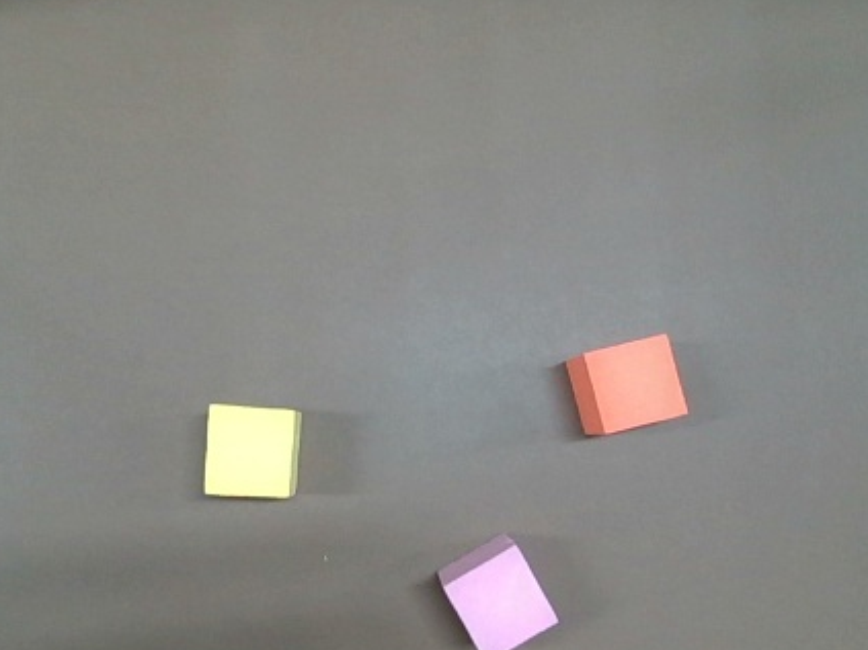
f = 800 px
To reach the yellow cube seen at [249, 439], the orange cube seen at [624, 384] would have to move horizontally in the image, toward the left.
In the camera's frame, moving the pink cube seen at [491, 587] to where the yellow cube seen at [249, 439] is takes 16.6 cm to the left, 10.2 cm up and 0.5 cm back.
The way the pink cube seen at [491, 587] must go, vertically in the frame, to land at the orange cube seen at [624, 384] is up.
